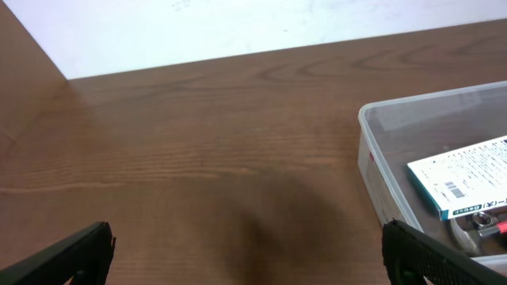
In image terms, is the box near <421, 126> left of the end effector? Write 1 for yes and 0 for no.
=> 0
Question for the scene: gripper goes 310 millimetres ahead in its facing direction — is the box near <421, 126> still beyond it? Write 1 for yes and 0 for no.
=> 0
